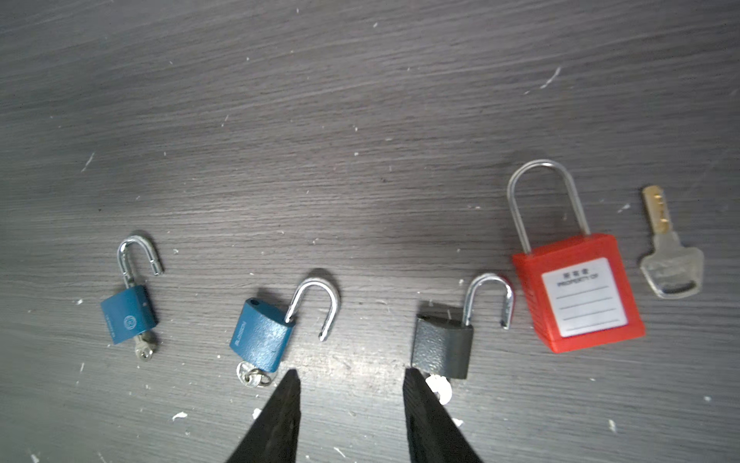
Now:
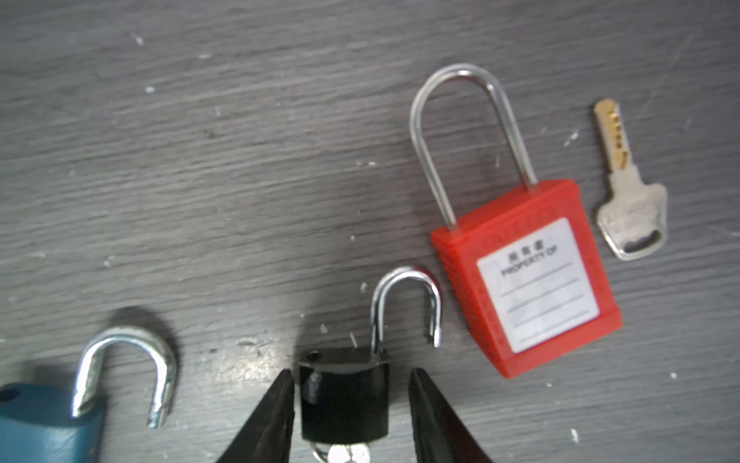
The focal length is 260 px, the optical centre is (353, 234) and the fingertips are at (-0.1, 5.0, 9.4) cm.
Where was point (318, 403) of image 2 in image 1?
[424, 345]
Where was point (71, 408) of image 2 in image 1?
[285, 317]
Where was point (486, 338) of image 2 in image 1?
[542, 326]
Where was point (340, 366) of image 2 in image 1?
[441, 325]
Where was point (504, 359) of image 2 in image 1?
[553, 340]
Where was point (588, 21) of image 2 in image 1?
[642, 135]
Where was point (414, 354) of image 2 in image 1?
[491, 333]
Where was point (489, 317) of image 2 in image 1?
[546, 310]
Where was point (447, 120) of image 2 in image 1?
[532, 187]
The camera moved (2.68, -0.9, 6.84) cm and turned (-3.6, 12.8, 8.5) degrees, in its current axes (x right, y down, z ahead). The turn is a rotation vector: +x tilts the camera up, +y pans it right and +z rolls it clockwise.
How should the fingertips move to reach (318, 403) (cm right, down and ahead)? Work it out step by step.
In image 1: (424, 345)
Lens distortion: small
With the camera's turn undone = (424, 345) rotated by (3.6, -12.8, -8.5) degrees = (377, 315)
Parallax in y = 315 − 403 = -88 px
Pixels from centre = 315 − 234 = 81 px
Depth = (focal length × move down − pixels from centre × move ahead) / parallax = (260 × (-0.9) − 81 × 6.84) / (-88) = (-234 − 554.04) / (-88) = -788.04 / (-88) = 9.0 cm
Right of the camera ≈ -1.2 cm
Down from the camera ≈ 5.5 cm
Offset = (right, down, depth) − fingertips = (-1.2, 5.5, 9.0) − (-0.1, 5.0, 9.4) = (-1.1, 0.5, -0.4) cm
Between the fingers? yes
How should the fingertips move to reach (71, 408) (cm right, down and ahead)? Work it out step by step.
In image 1: (285, 317)
Lens distortion: small
With the camera's turn undone = (285, 317) rotated by (3.6, -12.8, -8.5) degrees = (233, 319)
Parallax in x = 233 − 71 = 162 px
Pixels from centre = 233 − 353 = -120 px
Depth = (focal length × move right − pixels from centre × move ahead) / parallax = (260 × 2.68 − (-120) × 6.84) / 162 = (696.8 − (-820.8)) / 162 = 1517.6 / 162 = 9.4 cm
Right of the camera ≈ -10.2 cm
Down from the camera ≈ 5.9 cm
Offset = (right, down, depth) − fingertips = (-10.2, 5.9, 9.4) − (-0.1, 5.0, 9.4) = (-10.1, 0.9, 0.0) cm
Between the fingers? no
